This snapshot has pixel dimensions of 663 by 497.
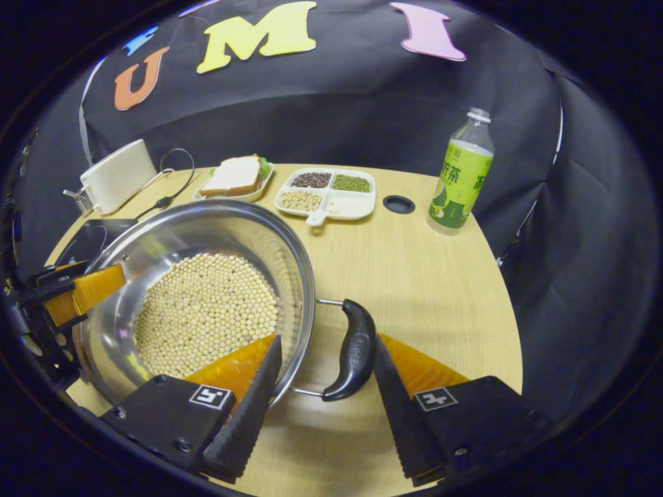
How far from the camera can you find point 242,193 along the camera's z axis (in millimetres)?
354

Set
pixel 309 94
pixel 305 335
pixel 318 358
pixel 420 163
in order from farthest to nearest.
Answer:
pixel 420 163, pixel 309 94, pixel 318 358, pixel 305 335

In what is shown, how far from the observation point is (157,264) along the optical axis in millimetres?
227

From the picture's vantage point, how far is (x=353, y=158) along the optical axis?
1.833ft

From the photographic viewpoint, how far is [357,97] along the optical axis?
0.42m

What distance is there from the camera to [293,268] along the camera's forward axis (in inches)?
6.93

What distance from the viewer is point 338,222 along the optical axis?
32.6cm

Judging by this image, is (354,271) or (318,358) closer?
(318,358)

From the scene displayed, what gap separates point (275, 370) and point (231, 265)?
0.17 metres

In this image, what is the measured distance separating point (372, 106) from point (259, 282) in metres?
0.52

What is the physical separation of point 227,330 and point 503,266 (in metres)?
0.99

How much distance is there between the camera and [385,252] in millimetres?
281

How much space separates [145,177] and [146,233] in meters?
0.45

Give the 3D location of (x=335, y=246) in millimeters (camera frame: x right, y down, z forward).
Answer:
(5, -4, 291)

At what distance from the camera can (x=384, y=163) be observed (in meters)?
0.56

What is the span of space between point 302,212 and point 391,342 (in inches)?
9.58

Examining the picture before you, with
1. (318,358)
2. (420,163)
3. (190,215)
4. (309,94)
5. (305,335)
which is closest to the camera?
(305,335)

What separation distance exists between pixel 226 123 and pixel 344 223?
19.93 inches

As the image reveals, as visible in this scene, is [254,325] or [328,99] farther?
[328,99]

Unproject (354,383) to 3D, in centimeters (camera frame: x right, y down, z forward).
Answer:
(1.4, 9.1, 10.9)

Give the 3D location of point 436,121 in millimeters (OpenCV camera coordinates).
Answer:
(273, -375, 441)

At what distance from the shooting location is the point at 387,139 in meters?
0.51
